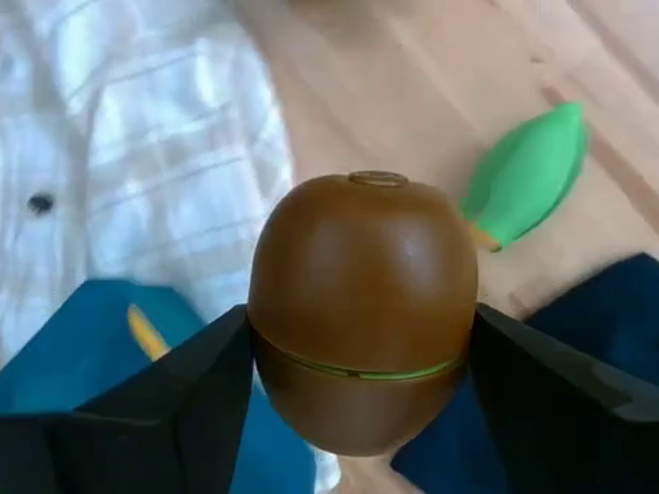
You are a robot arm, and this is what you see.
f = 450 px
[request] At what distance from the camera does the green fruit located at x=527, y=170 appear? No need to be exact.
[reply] I'd say 24cm.
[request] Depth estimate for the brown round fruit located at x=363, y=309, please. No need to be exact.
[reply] 8cm from the camera.
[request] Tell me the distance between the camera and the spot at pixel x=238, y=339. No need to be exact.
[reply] The spot at pixel x=238, y=339 sits about 9cm away.
